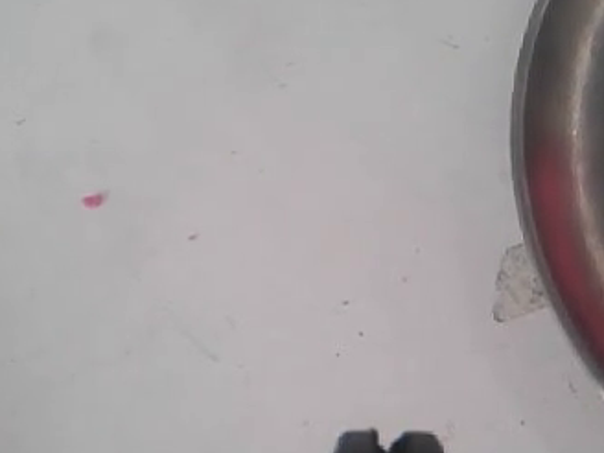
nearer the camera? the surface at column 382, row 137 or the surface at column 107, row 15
surface at column 382, row 137
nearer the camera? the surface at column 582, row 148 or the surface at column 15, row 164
surface at column 582, row 148
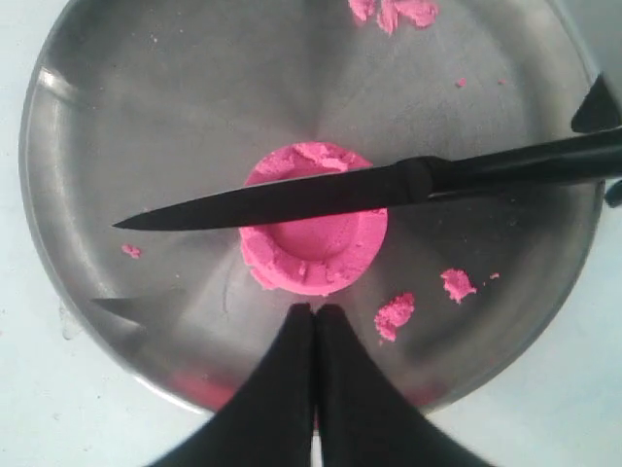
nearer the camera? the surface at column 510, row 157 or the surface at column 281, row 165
surface at column 510, row 157
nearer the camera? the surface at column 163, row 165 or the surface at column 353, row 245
surface at column 353, row 245
